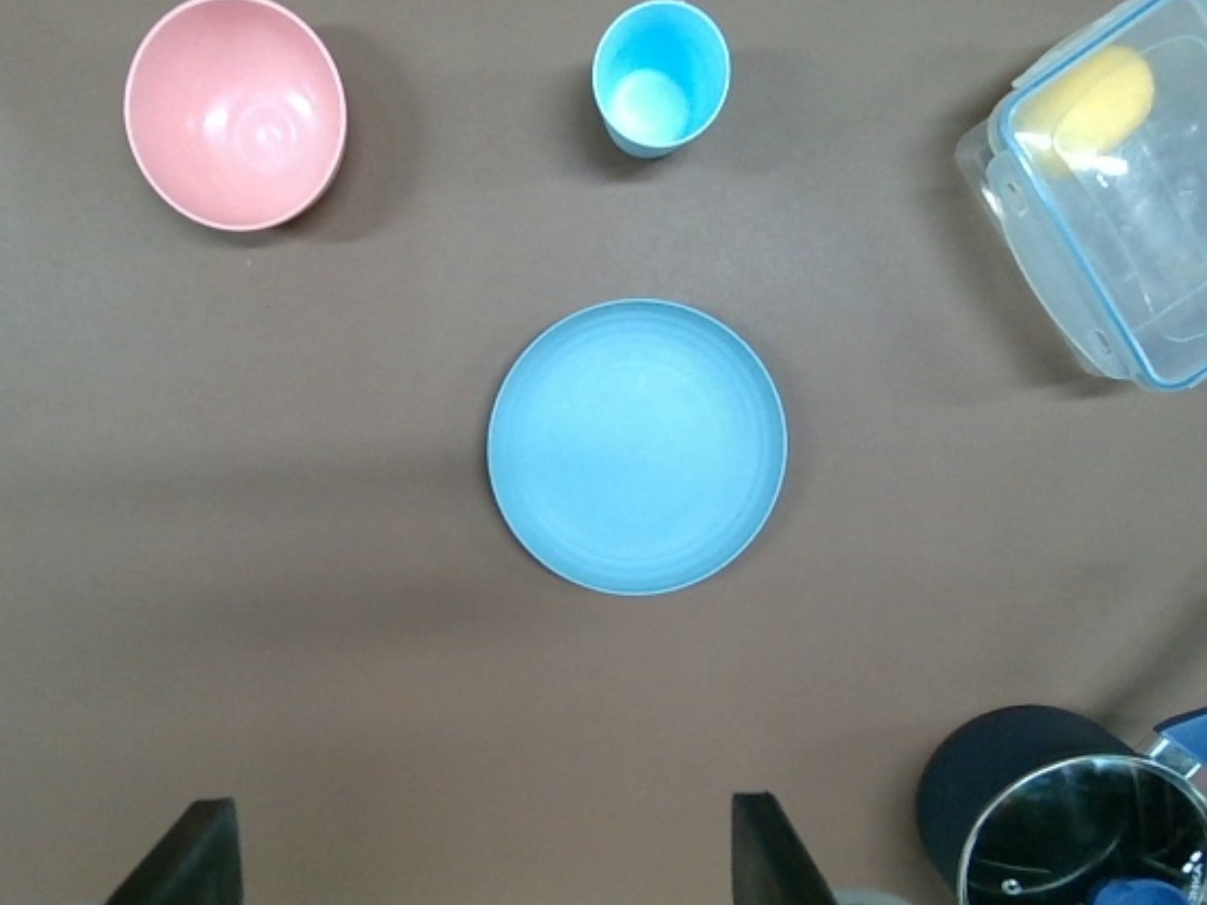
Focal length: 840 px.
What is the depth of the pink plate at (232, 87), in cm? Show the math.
True size ~ 13.4 cm
Opposite edges: (126, 111), (345, 111)
Size in pixels = 345 - 126 = 219 px
Distance from the camera = focal length * true size / size in pixels = 840 * 13.4 / 219 = 51.4 cm
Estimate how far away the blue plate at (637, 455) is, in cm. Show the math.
True size ~ 20.2 cm
Opposite edges: (489, 447), (786, 447)
Size in pixels = 786 - 489 = 297 px
Distance from the camera = focal length * true size / size in pixels = 840 * 20.2 / 297 = 57.1 cm
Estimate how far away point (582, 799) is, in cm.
63.3
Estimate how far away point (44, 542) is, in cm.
61.3
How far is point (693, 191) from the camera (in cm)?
55.4
